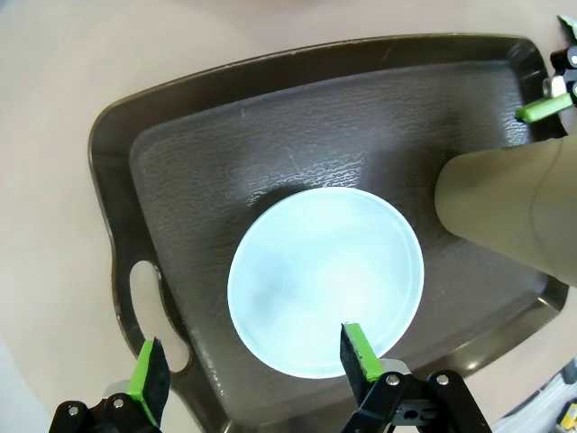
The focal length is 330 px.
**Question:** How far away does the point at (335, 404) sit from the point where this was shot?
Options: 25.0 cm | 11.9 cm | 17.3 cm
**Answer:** 25.0 cm

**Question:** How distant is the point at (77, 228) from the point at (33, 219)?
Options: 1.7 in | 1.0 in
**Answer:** 1.7 in

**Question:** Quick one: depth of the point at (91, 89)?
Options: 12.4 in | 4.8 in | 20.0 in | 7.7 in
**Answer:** 7.7 in

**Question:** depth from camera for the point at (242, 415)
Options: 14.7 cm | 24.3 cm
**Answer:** 24.3 cm

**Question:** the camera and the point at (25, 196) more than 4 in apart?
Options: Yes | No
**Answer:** Yes

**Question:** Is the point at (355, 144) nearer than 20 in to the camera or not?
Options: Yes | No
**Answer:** Yes

